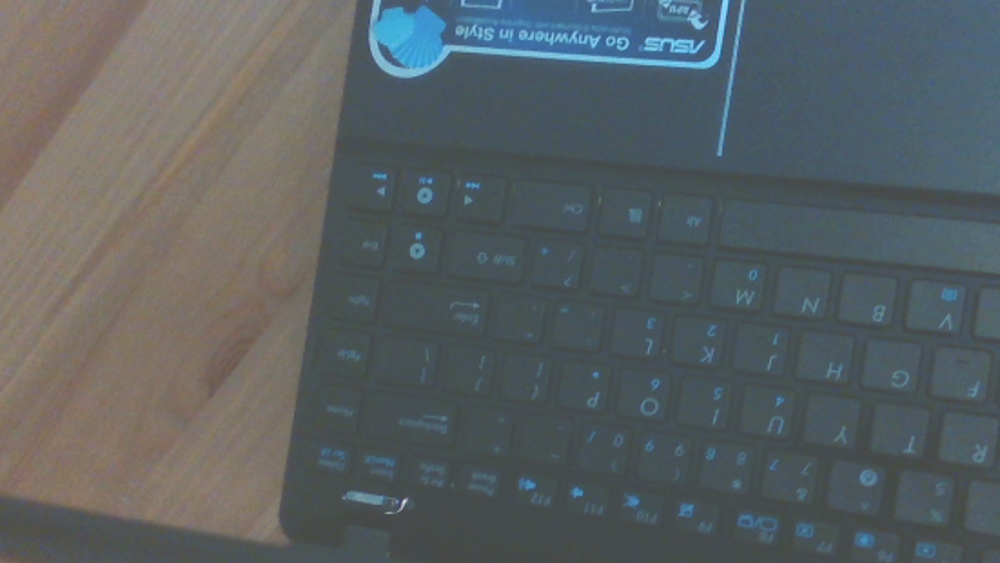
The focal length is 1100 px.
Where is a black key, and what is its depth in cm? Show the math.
Location: (745, 407)
Edge pixels: (741, 410), (790, 415)
Size in pixels = sqrt((790 - 741)**2 + (415 - 410)**2) = 49 px
Actual size ~ 1.4 cm
Depth = focal length * actual size / size in pixels = 1100 * 1.4 / 49 = 31.4 cm
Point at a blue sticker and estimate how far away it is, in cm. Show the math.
Location: (543, 6)
Edge pixels: (372, 6), (726, 6)
Size in pixels = 726 - 372 = 354 px
Actual size ~ 11.2 cm
Depth = focal length * actual size / size in pixels = 1100 * 11.2 / 354 = 34.8 cm
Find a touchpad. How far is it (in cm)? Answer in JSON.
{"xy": [890, 89], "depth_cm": 32.2}
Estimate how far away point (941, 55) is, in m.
0.32
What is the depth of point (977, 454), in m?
0.31
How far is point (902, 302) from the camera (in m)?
0.32
